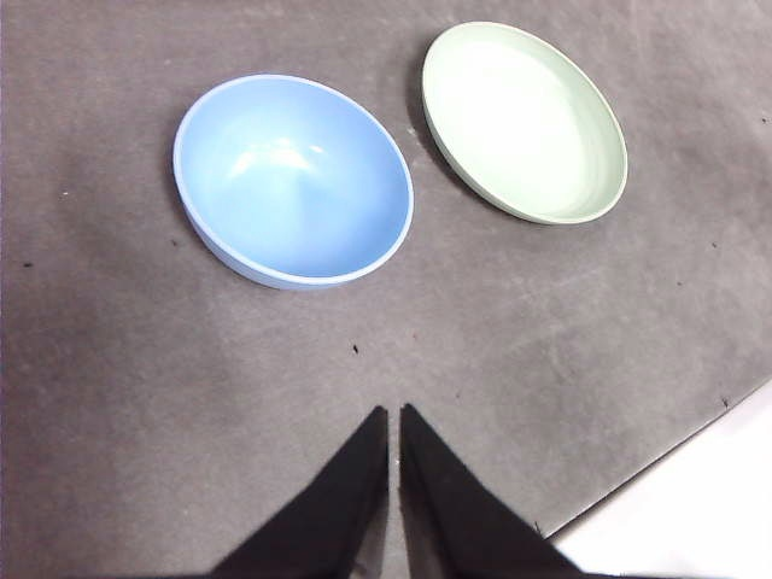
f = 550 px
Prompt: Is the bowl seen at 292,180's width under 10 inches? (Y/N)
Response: Y.

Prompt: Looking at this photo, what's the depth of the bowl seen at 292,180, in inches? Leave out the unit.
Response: 14.1

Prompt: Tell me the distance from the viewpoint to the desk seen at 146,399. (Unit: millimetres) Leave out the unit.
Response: 284

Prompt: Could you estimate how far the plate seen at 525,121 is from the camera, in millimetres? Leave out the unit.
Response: 490

